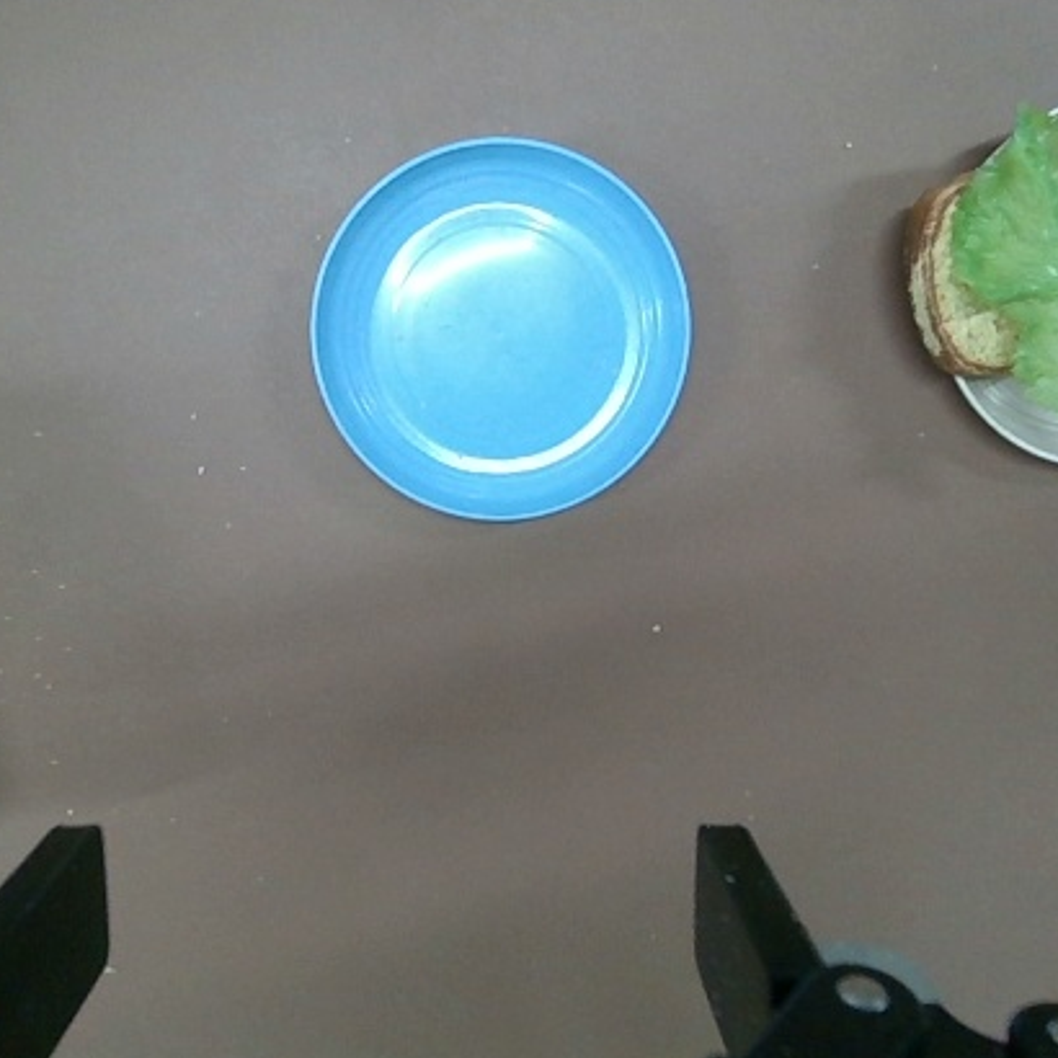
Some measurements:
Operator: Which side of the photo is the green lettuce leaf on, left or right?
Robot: right
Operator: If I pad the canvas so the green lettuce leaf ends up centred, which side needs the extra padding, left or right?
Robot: right
